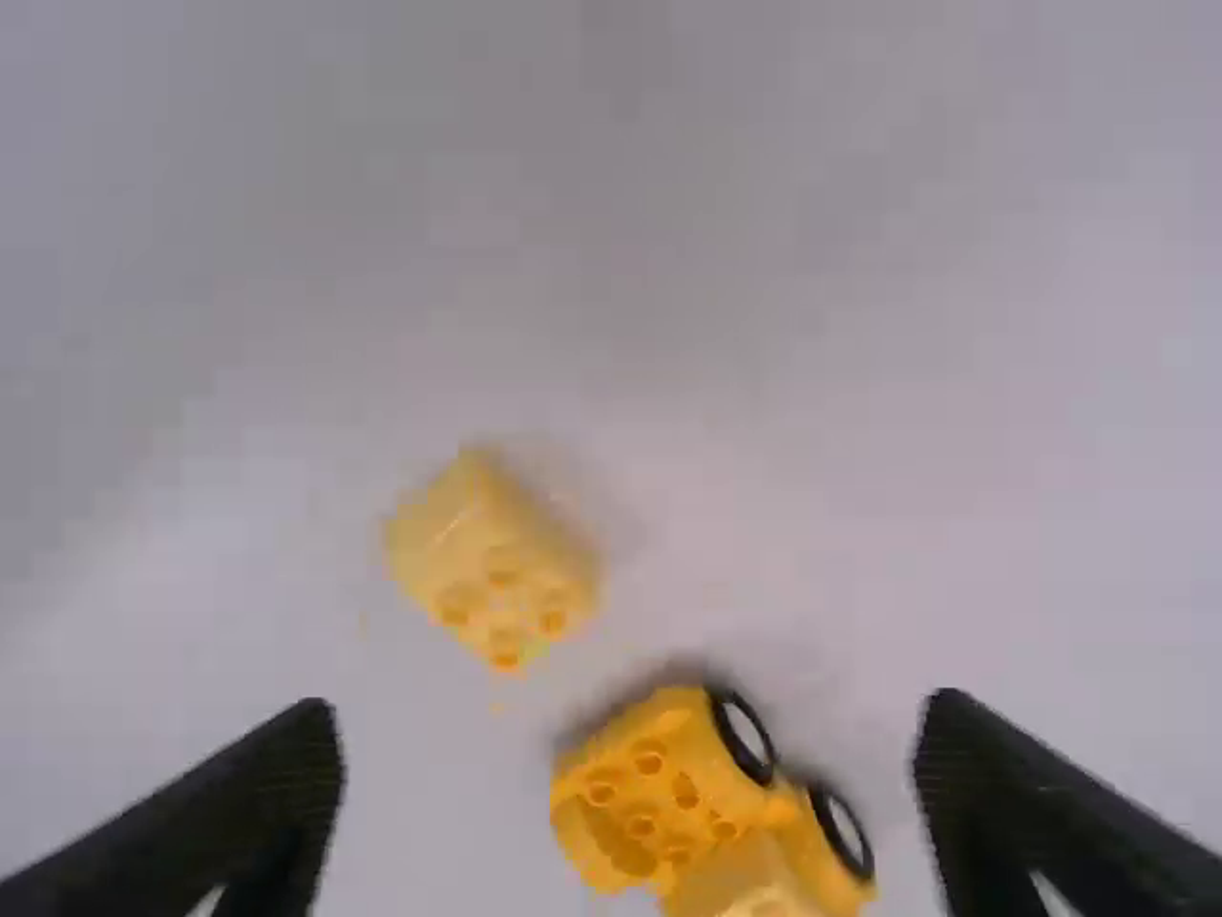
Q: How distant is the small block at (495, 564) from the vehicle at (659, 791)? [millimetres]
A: 75
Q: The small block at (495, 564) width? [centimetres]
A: 5
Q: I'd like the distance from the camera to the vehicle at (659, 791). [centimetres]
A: 19
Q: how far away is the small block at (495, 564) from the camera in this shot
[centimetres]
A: 17
